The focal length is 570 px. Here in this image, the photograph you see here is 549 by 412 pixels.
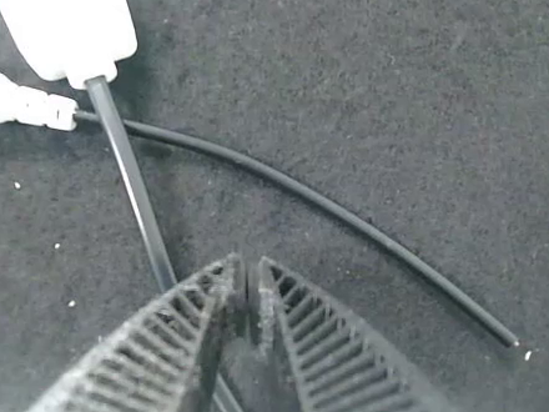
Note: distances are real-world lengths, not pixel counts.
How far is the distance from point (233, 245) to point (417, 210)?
5.1cm

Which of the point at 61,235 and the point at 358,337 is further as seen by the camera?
the point at 61,235

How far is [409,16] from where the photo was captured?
0.545 ft

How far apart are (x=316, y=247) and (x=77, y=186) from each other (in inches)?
2.55

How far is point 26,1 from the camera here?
13.4cm

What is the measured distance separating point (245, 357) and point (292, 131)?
6.2cm

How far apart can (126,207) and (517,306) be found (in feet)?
0.355

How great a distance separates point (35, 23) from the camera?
13.5cm

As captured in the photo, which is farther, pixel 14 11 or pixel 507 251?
pixel 507 251

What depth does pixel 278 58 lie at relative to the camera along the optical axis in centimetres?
16.0

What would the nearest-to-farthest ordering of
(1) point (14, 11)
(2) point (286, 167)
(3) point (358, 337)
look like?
(3) point (358, 337), (1) point (14, 11), (2) point (286, 167)

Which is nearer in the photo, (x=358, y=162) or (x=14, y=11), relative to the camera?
(x=14, y=11)

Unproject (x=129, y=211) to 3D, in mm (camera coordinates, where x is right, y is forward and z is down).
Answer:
(-38, 149, 1)

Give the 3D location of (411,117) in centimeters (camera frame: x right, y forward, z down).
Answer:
(3.9, 16.1, -2.5)

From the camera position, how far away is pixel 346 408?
0.088 meters

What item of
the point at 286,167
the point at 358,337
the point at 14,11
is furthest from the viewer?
the point at 286,167

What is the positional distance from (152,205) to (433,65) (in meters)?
0.090

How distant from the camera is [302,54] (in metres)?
0.161

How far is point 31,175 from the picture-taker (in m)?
0.149

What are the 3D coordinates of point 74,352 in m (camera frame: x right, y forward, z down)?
(-0.049, 0.142, 0.036)

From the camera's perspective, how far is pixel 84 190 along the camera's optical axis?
0.149 meters

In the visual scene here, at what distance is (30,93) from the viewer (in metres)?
0.140

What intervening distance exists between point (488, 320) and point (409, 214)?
0.035 metres
